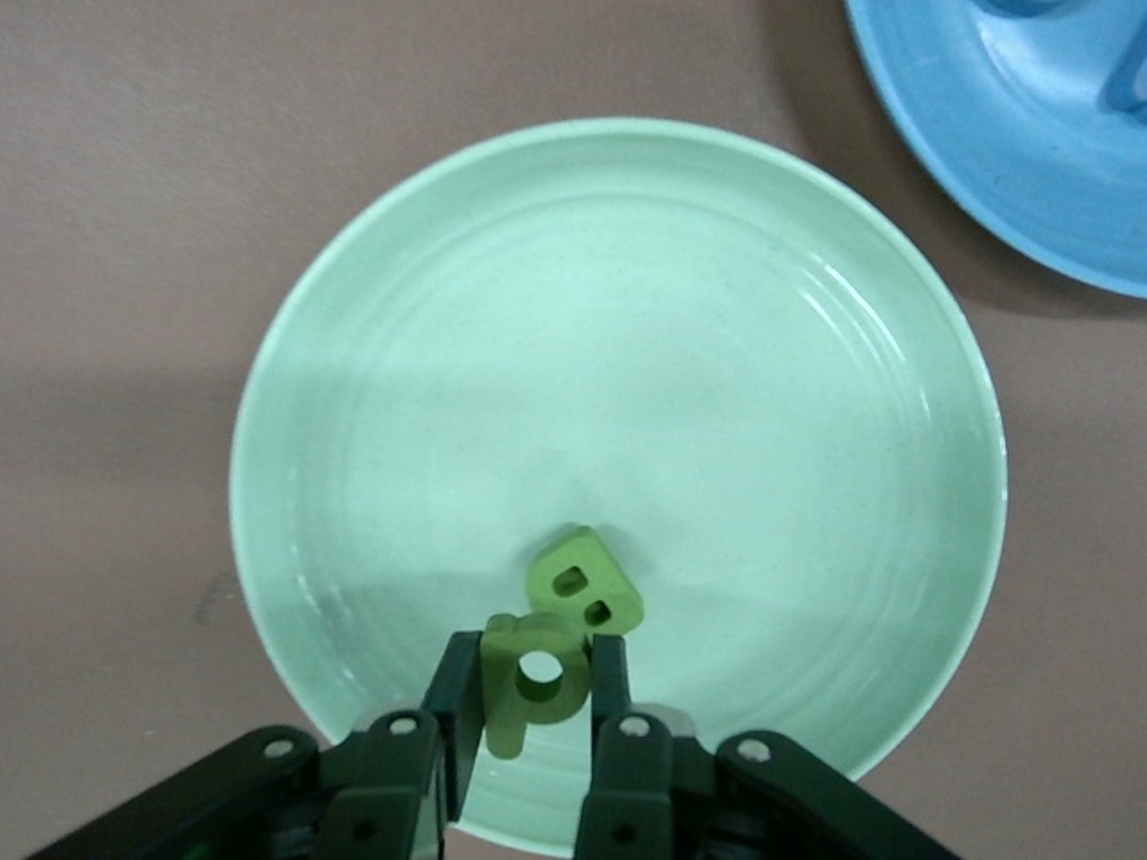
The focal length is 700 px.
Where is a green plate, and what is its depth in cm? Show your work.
Pixel: (638, 330)
Edges: (241, 410), (1004, 467)
Size in the image = sqrt((1004 - 241)^2 + (467 - 410)^2) = 765 px
True size ≈ 19.0 cm
Depth = focal length * true size / size in the image = 700 * 19.0 / 765 = 17.4 cm
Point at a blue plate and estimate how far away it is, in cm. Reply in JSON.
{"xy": [1017, 97], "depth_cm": 17.7}
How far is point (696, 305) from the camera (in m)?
0.188
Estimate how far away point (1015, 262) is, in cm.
19.0
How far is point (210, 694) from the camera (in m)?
0.218
